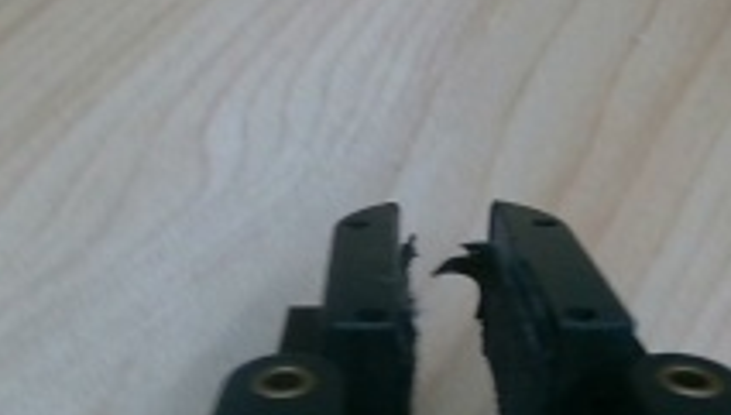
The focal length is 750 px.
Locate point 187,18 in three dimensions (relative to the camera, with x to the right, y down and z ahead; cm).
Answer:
(-3.7, -3.9, 16.2)

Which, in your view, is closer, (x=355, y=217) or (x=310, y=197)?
(x=355, y=217)

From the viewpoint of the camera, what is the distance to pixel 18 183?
14.3 cm

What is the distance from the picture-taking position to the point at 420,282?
134mm

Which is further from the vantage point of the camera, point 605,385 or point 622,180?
point 622,180

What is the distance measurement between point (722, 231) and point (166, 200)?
106 millimetres

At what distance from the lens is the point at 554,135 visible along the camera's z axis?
0.151 meters

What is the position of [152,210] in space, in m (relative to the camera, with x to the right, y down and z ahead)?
(-0.039, 0.001, 0.141)

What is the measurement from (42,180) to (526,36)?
0.335ft

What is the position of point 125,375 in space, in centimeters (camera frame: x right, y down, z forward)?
(-4.1, 2.9, 12.6)

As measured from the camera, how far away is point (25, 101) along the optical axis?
0.151 meters

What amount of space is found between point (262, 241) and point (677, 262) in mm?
78

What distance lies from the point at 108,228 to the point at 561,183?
86mm

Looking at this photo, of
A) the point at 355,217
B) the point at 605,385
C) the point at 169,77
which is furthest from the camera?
the point at 169,77

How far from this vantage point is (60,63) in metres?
0.156

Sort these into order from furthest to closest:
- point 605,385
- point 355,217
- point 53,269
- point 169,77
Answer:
point 169,77
point 53,269
point 355,217
point 605,385

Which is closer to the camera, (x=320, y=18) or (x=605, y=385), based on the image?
(x=605, y=385)

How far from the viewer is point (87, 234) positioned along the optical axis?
0.138 metres

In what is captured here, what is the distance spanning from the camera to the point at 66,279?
0.134 metres

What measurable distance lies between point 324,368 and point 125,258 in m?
0.072

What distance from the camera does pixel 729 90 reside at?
15.7cm

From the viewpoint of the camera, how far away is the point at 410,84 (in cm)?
15.6

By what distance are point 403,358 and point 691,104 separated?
0.340 feet
